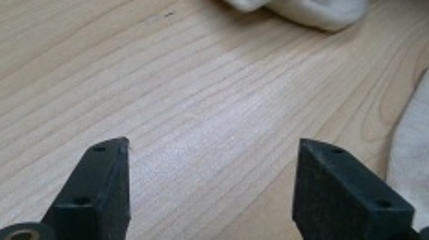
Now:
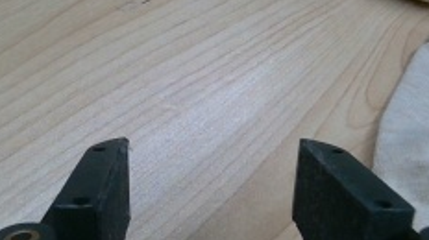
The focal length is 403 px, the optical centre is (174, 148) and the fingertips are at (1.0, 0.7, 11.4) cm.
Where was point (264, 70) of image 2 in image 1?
[282, 83]
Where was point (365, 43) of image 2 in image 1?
[378, 60]
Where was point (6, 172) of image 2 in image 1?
[35, 174]
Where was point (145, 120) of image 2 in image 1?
[168, 128]
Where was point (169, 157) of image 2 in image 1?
[191, 164]
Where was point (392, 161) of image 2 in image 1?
[406, 174]
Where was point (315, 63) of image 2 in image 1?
[330, 78]
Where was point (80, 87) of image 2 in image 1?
[106, 95]
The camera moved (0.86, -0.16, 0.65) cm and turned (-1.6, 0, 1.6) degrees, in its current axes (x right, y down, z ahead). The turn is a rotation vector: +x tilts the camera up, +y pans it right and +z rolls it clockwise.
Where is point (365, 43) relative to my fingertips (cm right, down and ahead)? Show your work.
Same point in image 1: (378, 60)
Lens distortion: small
Without the rotation = (378, 60) rotated by (1.6, 0, -1.6) degrees = (377, 42)
Disparity in x = 377 − 365 = 12 px
Pixels from centre = 377 − 174 = 203 px
Depth = (focal length × move right − pixels from centre × move ahead) / disparity = (403 × 0.86 − 203 × 0.65) / 12 = (346.58 − 131.95) / 12 = 214.63 / 12 = 17.9 cm
Right of the camera = (x − centre x) × depth / focal length = (365 − 174) × 17.9 / 403 = 8.5 cm
Down from the camera = (y − centre y) × depth / focal length = (43 − 148) × 17.9 / 403 = -4.7 cm
Offset = (right, down, depth) − fingertips = (8.5, -4.7, 17.9) − (1.0, 0.7, 11.4) = (7.5, -5.4, 6.5) cm
Would closing now pinch that exact spot? no
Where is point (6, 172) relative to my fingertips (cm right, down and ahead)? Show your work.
Same point in image 1: (35, 174)
Lens distortion: small
Without the rotation = (35, 174) rotated by (1.6, 0, -1.6) degrees = (36, 167)
Disparity in x = 36 − 6 = 30 px
Pixels from centre = 36 − 174 = -138 px
Depth = (focal length × move right − pixels from centre × move ahead) / disparity = (403 × 0.86 − (-138) × 0.65) / 30 = (346.58 − (-89.7)) / 30 = 436.28 / 30 = 14.5 cm
Right of the camera = (x − centre x) × depth / focal length = (6 − 174) × 14.5 / 403 = -6.0 cm
Down from the camera = (y − centre y) × depth / focal length = (172 − 148) × 14.5 / 403 = 0.9 cm
Offset = (right, down, depth) − fingertips = (-6.0, 0.9, 14.5) − (1.0, 0.7, 11.4) = (-7.0, 0.2, 3.1) cm
Would closing now pinch that exact spot? no
